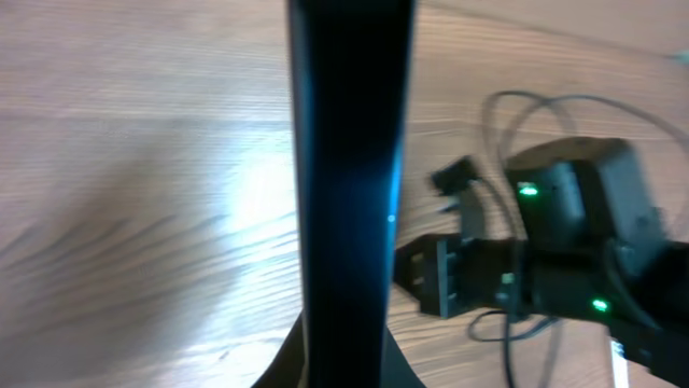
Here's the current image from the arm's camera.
What's the camera depth reading for the spot at [636, 331] in m? Tell me briefly.
That's 0.187 m.
Give me the direct distance from the spot at [636, 331] to the spot at [108, 64]. I need it in m. Tell me briefly.
It comes to 0.425 m.
Could you estimate how far the spot at [610, 161] is from the camera in m? Tell me briefly.
About 0.192 m from the camera.
Next, the distance between the spot at [478, 213] and the spot at [610, 161]. I need it in m. Tell me briefly.
Estimated: 0.132 m.
